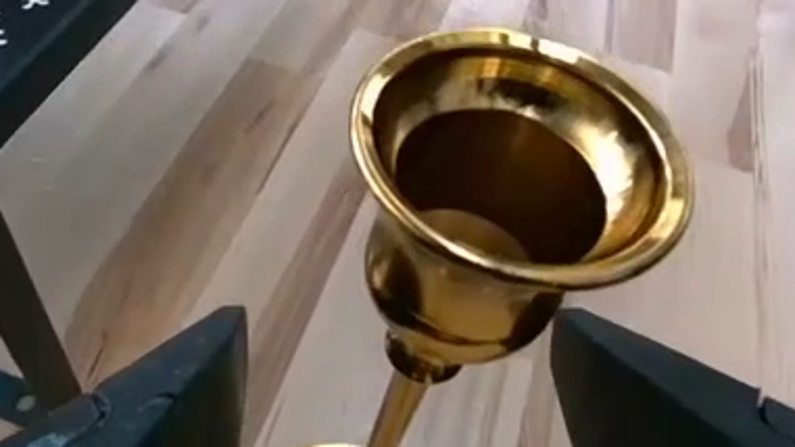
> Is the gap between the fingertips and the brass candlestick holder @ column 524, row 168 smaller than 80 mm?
yes
